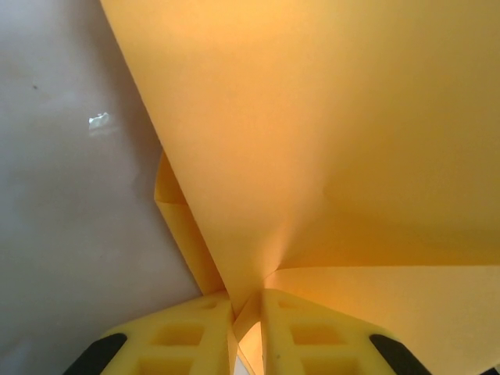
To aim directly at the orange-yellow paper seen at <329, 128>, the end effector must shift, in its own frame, up.
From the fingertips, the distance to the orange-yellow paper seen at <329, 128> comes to 2.2 in.
